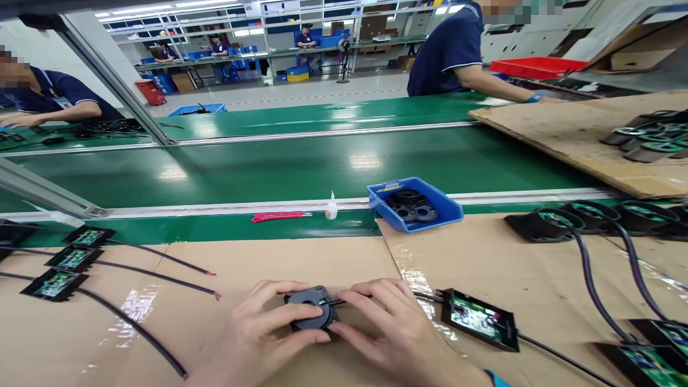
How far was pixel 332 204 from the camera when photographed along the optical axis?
0.384 metres

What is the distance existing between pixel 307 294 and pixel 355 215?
0.233 m

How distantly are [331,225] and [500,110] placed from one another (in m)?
0.856

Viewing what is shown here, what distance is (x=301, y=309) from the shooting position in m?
0.203

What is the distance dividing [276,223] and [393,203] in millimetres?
251

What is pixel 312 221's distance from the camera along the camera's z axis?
414 mm

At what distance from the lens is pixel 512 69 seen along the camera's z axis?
157.0 cm

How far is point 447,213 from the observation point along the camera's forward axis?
16.50 inches

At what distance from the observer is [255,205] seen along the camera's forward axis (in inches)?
16.52

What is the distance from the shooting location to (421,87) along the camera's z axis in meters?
1.153

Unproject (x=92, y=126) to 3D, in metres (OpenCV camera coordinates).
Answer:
(-1.288, -0.464, 0.654)

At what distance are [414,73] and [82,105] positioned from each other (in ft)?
5.894

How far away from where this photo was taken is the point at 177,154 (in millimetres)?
642

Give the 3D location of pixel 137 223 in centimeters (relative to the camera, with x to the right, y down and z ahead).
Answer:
(-47.4, 9.5, 33.5)

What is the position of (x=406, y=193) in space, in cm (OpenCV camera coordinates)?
(12.4, -0.1, 45.4)

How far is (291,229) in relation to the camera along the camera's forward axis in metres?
0.389
